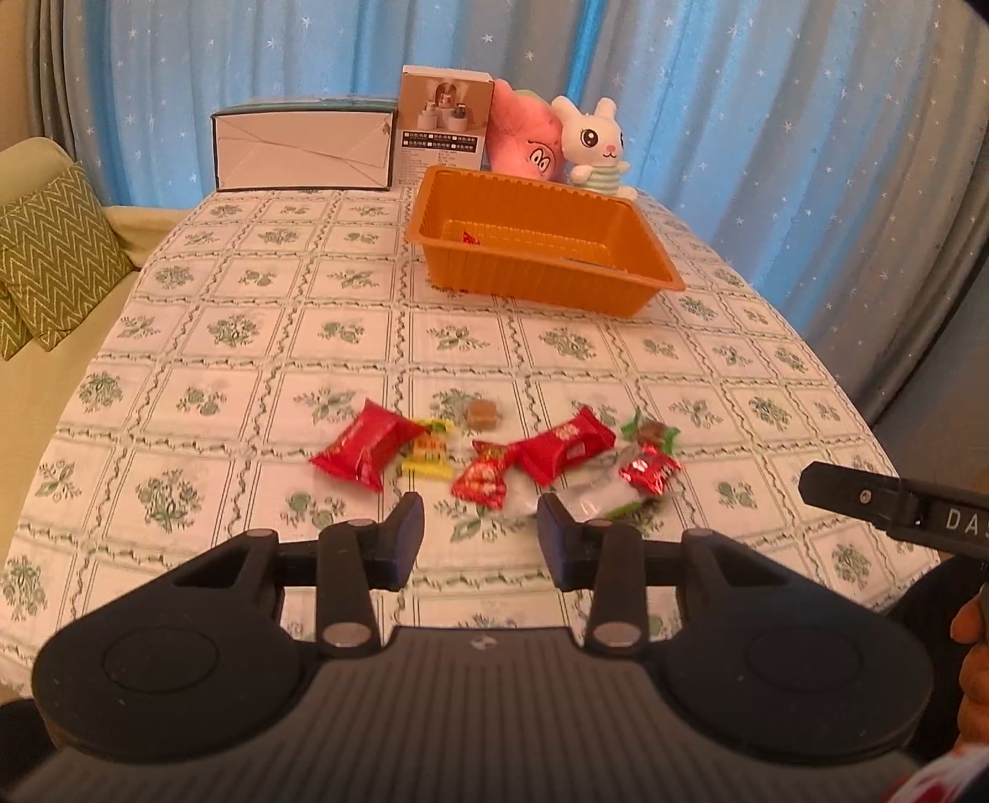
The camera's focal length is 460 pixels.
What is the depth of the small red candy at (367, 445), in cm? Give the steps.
Physical span ≈ 5.2 cm
Edges: (343, 478), (392, 412)
Span in pixels = √((392 - 343)² + (478 - 412)²) = 82 px
Distance from the camera = focal length · physical span / span in pixels = 460 · 5.2 / 82 = 29.2 cm
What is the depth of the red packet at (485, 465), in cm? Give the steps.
Physical span ≈ 4.0 cm
Edges: (475, 503), (492, 443)
Span in pixels = √((492 - 475)² + (503 - 443)²) = 62 px
Distance from the camera = focal length · physical span / span in pixels = 460 · 4.0 / 62 = 29.7 cm
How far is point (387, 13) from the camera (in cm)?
71.3
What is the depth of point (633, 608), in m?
0.066
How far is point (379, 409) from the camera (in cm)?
29.1
